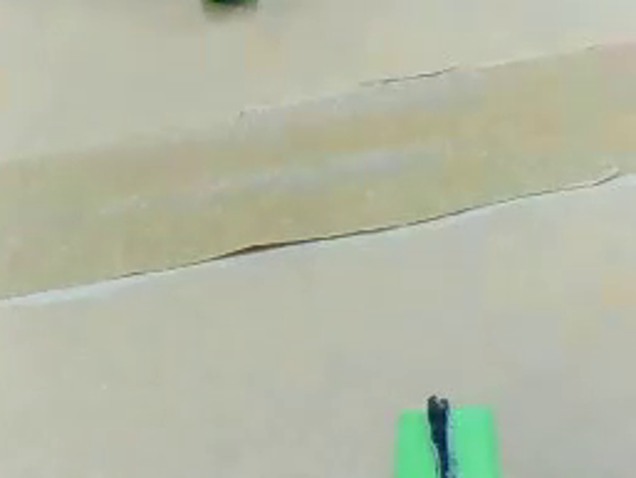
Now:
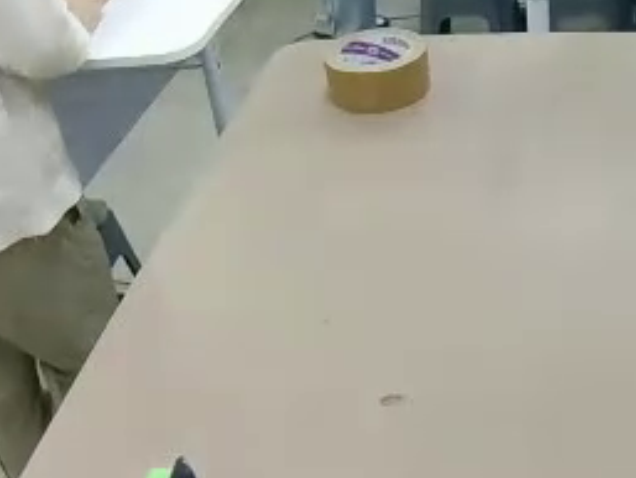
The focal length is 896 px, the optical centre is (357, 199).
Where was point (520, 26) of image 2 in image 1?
out of view
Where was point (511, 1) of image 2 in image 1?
out of view
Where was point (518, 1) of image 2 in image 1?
out of view
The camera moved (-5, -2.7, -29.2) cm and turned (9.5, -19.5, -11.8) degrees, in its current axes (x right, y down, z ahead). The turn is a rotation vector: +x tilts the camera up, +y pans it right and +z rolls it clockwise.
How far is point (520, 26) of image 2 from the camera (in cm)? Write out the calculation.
Same point in image 1: out of view, so can't triangulate
Depth by eye ≈ 261.2 cm
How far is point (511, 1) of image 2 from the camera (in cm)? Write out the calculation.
Same point in image 1: out of view, so can't triangulate
Depth by eye ≈ 257.9 cm
